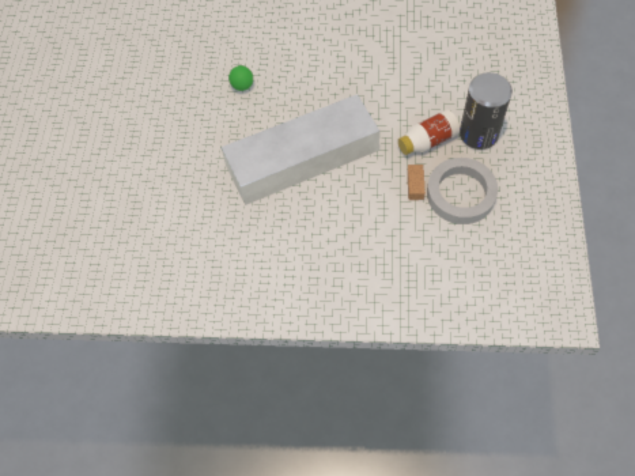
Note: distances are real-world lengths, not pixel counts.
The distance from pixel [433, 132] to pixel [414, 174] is 8 cm.
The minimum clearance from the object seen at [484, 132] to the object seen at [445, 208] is 3 cm.
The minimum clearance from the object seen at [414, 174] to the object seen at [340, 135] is 6 cm.
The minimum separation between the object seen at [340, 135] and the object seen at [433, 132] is 3 cm.
